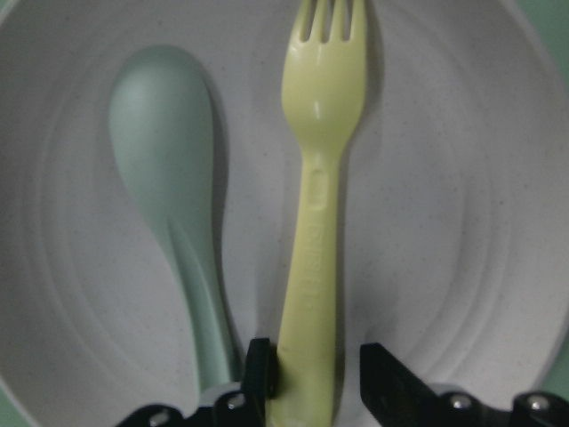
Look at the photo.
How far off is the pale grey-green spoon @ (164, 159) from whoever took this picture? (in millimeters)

144 mm.

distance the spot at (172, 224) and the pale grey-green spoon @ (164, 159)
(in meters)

0.02 m.

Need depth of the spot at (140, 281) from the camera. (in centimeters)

16 cm.

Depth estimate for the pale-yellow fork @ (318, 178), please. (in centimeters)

14 cm.

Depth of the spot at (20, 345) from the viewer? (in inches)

6 in.

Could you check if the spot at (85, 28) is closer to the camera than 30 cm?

Yes.

